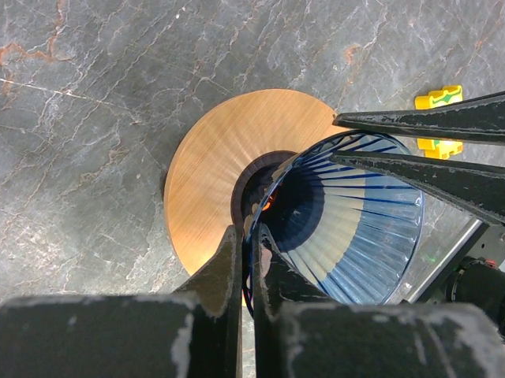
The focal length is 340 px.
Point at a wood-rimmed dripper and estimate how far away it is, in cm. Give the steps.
Location: (214, 173)
Opposite edges: (166, 225), (303, 93)
Apparent span = √((303 − 166)² + (225 − 93)²) = 190 px
Actual span ≈ 9.7 cm
Distance from the camera = focal length × actual span / apparent span = 340 × 9.7 / 190 = 17.4 cm
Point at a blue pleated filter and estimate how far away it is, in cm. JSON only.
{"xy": [364, 243], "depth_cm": 18.7}
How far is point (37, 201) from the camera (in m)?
0.219
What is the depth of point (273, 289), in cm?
8.1
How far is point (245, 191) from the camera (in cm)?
17.3
